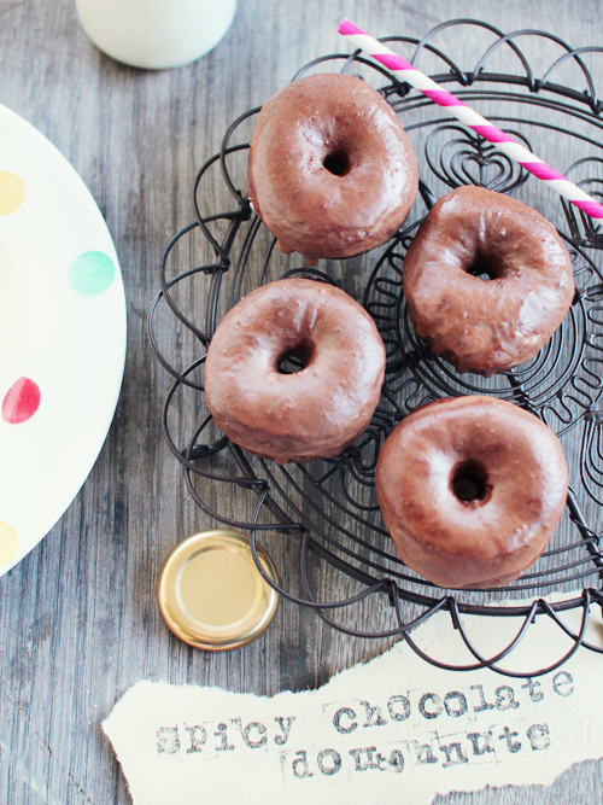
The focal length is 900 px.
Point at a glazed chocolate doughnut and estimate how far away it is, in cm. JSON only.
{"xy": [470, 490], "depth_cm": 33.6}
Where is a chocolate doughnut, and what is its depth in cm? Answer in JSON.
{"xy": [332, 167], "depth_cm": 34.9}
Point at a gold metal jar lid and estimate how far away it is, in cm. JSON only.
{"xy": [216, 590], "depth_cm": 36.2}
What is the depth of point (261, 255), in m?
0.391
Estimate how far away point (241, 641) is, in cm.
36.1
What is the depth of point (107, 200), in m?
0.396
